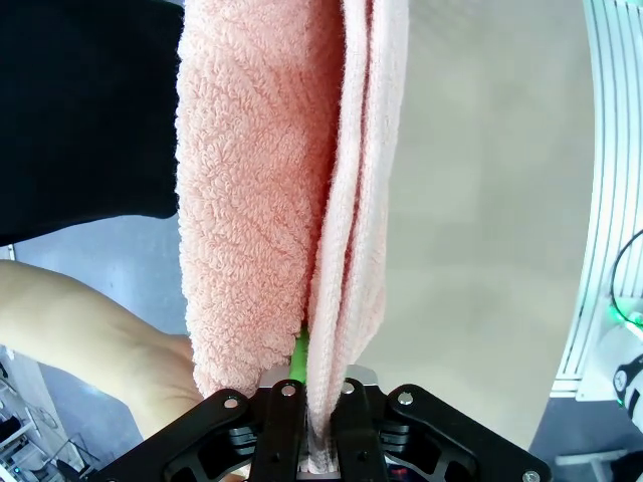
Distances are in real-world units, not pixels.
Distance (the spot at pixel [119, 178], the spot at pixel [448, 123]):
45.7 cm
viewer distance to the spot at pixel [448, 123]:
45.2 cm
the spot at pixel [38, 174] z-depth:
32.2 cm
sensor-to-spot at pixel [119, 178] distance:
44.7 cm
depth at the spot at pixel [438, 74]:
44.0 cm
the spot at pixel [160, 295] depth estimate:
178.5 cm
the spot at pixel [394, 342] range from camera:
54.7 cm
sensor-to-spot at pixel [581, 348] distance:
59.1 cm
